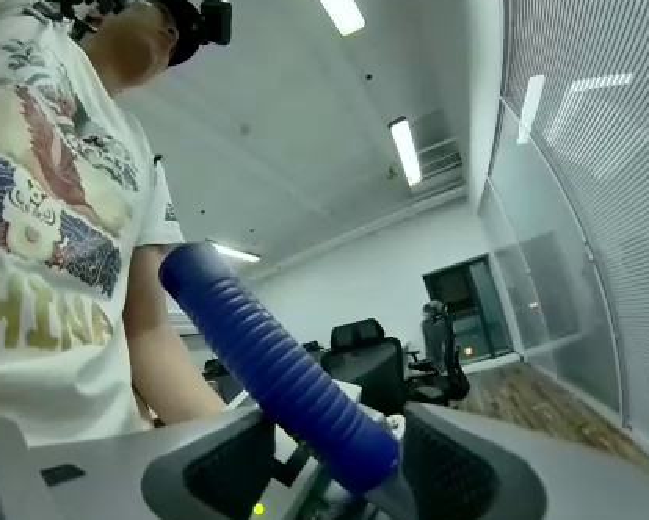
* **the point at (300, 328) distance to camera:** 5.34 metres
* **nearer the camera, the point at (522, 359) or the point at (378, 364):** The point at (378, 364)
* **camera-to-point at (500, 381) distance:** 2.65 metres
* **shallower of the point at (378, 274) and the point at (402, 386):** The point at (402, 386)
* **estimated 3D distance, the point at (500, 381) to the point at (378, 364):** 2.68 metres
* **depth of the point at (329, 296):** 5.14 metres
